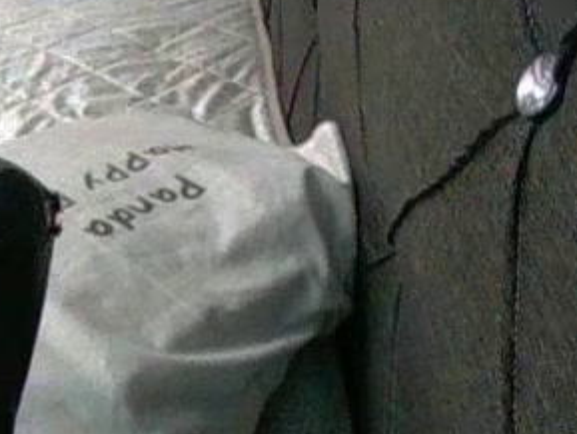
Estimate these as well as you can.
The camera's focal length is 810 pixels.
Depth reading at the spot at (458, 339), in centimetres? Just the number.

31.9

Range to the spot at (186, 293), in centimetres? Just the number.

44.7

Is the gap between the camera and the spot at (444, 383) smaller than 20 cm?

no

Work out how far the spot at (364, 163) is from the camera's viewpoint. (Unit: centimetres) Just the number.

48.5

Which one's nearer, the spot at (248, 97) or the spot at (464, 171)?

spot at (464, 171)

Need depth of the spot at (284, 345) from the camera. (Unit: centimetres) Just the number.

47.9

